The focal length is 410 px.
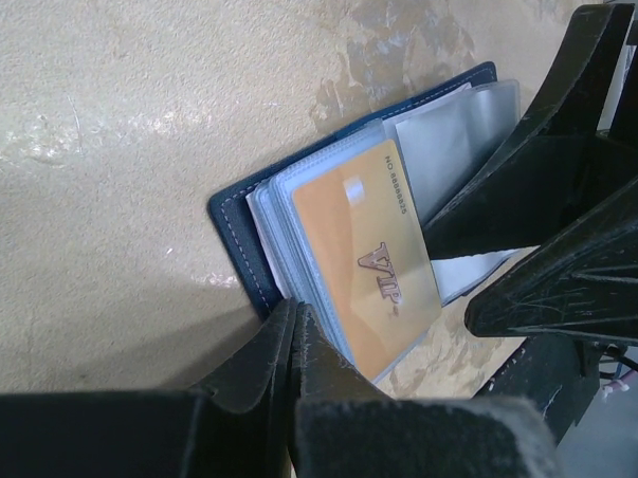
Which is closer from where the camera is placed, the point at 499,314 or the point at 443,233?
the point at 499,314

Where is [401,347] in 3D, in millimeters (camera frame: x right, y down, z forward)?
(36, 47, 179)

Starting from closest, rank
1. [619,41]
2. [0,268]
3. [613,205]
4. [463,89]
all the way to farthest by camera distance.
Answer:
1. [0,268]
2. [613,205]
3. [619,41]
4. [463,89]

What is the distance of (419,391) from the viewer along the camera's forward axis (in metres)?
0.22

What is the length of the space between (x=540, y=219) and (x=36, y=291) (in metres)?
0.19

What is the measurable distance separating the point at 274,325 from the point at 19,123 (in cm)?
8.2

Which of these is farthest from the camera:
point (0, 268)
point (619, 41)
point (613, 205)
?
point (619, 41)

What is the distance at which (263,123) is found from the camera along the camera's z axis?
0.14 metres

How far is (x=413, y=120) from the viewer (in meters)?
0.17

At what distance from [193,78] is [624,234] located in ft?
0.45

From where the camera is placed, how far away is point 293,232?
0.14 metres

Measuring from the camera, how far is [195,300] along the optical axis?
0.13 meters

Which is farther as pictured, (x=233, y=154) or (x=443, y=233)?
(x=443, y=233)

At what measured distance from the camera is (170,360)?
12.7 cm

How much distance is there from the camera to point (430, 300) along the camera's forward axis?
0.19 meters

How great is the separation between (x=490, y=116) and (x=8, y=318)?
20.0 centimetres

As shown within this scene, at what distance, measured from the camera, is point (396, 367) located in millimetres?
202

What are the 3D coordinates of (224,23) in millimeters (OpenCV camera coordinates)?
(-30, -69, 131)

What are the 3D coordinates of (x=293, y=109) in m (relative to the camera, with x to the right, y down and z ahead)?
(-0.009, -0.047, 0.151)

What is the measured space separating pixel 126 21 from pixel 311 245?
86 millimetres

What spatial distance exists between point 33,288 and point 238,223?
59 mm

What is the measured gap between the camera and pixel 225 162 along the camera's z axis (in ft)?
0.44
